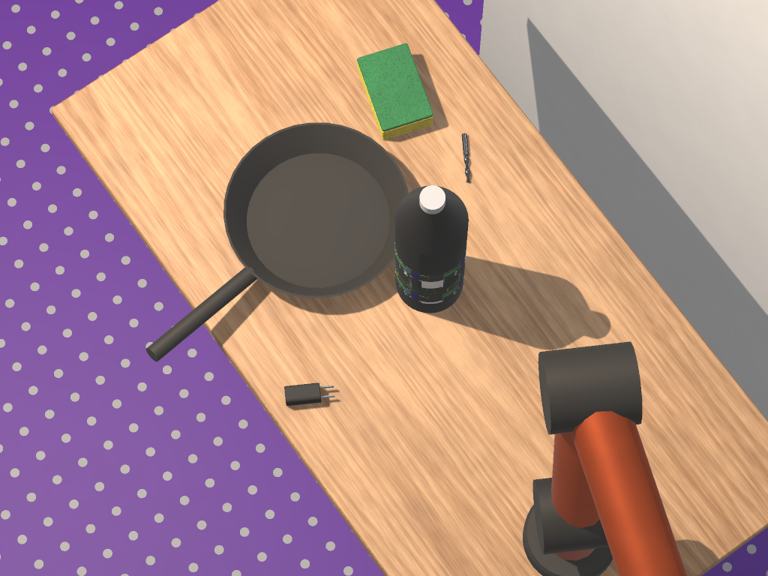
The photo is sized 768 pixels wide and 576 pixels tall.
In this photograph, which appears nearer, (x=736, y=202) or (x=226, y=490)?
(x=736, y=202)

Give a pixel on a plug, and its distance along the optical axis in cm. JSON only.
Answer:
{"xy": [304, 394], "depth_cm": 281.6}

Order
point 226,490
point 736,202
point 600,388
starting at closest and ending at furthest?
1. point 600,388
2. point 736,202
3. point 226,490

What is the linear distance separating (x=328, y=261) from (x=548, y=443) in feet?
1.209

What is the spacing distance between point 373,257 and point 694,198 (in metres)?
0.665

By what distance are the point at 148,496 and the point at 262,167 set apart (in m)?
0.950

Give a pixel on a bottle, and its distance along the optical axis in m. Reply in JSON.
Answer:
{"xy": [430, 248], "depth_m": 2.643}

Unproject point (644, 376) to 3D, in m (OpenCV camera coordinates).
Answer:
(0.331, 0.113, 2.844)

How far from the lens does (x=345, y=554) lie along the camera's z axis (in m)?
3.659

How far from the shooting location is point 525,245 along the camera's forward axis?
289.9 centimetres

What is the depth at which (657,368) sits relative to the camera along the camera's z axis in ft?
9.340

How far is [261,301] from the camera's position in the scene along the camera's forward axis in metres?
2.878

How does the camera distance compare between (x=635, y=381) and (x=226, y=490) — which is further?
(x=226, y=490)

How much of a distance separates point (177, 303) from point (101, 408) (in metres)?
0.220

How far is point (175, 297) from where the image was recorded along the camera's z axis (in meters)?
3.796

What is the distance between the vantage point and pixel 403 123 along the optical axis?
291.2 centimetres

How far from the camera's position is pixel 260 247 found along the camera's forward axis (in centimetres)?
289.6

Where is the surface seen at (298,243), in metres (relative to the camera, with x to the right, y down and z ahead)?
(-0.110, -0.058, 2.898)

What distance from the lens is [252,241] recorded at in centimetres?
289.9
